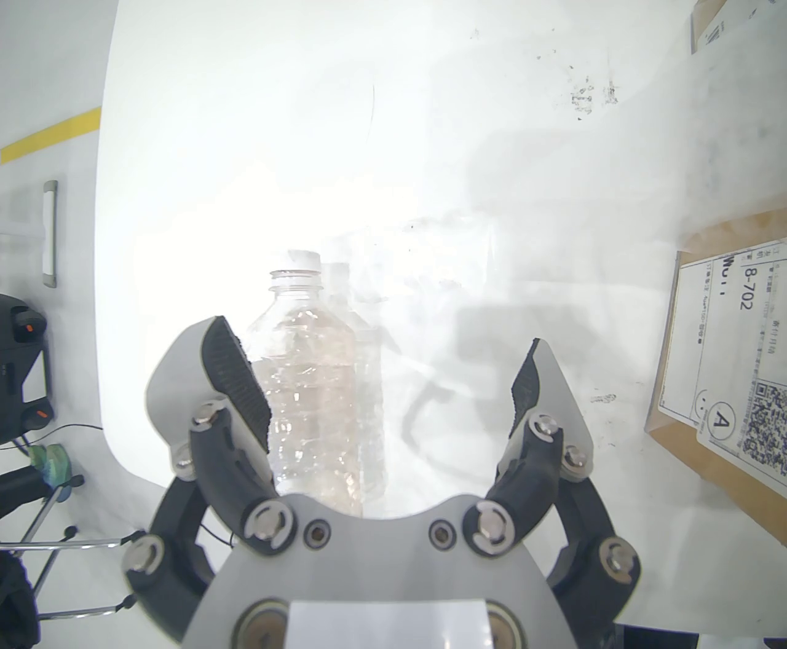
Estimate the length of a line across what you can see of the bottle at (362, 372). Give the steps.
Actual size ≈ 16.1 cm
Edge pixels: (343, 263), (384, 489)
Size in pixels = sqrt((384 - 343)^2 + (489 - 263)^2) = 230 px
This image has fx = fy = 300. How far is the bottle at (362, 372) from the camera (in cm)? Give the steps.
Depth = focal length * actual size / size in pixels = 300 * 16.1 / 230 = 21.0 cm
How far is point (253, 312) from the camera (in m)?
0.223
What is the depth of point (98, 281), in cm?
27.1
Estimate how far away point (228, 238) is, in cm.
22.2
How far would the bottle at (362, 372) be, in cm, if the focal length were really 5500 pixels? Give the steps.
Depth = focal length * actual size / size in pixels = 5500 * 16.1 / 230 = 385.0 cm
